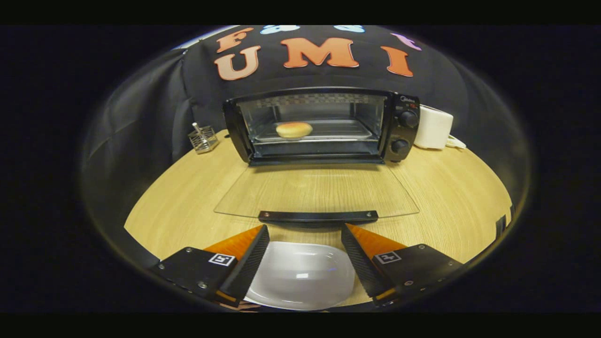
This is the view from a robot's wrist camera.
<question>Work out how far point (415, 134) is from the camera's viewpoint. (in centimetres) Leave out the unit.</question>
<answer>24.6</answer>
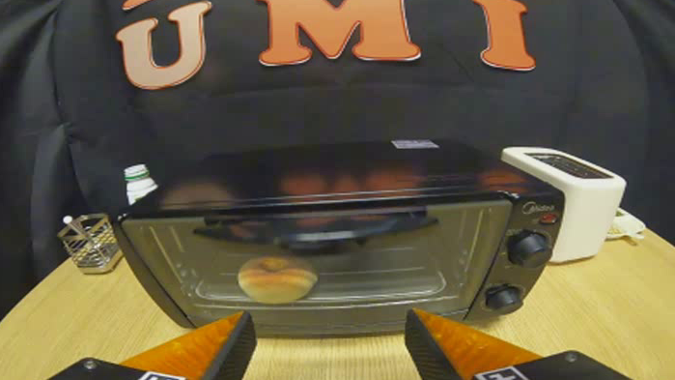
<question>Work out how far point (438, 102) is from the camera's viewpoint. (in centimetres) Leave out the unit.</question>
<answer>63.4</answer>
